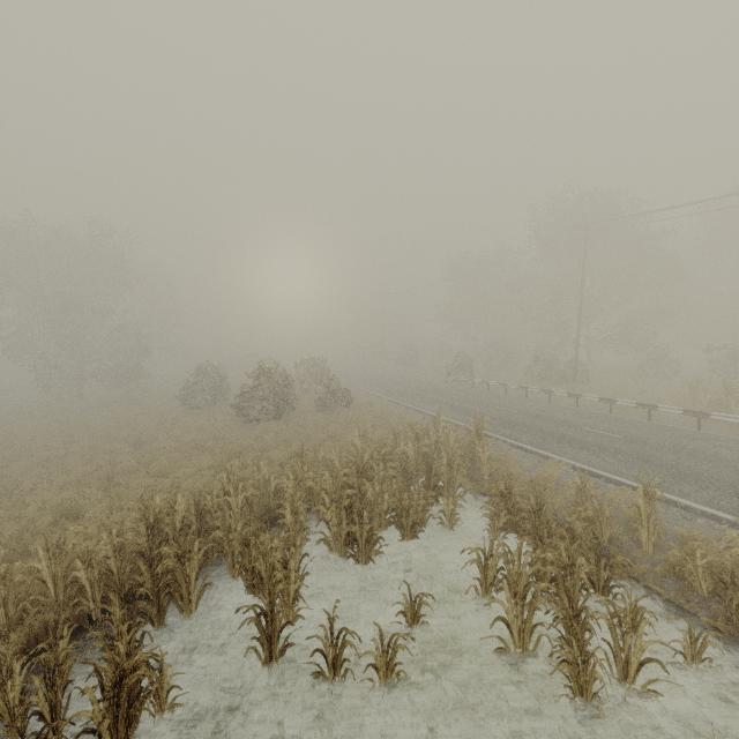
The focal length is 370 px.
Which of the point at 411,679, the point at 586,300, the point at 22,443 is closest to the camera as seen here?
the point at 411,679

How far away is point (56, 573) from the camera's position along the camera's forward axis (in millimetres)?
7156

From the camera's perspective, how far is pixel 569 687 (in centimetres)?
521

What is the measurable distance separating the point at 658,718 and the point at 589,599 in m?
1.90

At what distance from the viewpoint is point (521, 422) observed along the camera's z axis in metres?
18.3

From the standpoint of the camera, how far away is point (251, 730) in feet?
17.7

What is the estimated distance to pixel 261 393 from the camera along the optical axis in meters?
21.7

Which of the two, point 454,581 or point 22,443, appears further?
point 22,443

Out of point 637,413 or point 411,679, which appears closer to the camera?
point 411,679

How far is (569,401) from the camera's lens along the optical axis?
23.7 metres

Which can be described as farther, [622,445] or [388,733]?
[622,445]

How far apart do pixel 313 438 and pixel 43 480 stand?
10.9 metres

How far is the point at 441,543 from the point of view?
9836 mm

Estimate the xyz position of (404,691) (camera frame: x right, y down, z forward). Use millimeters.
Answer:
(572, 5225, 6004)

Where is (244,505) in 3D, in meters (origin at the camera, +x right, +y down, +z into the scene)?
(-3.23, 3.50, 9.52)

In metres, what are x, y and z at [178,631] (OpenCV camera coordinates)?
(-3.67, 5.03, 7.11)

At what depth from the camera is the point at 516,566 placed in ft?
22.2

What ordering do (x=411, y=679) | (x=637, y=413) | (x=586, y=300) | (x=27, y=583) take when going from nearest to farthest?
(x=411, y=679), (x=27, y=583), (x=637, y=413), (x=586, y=300)
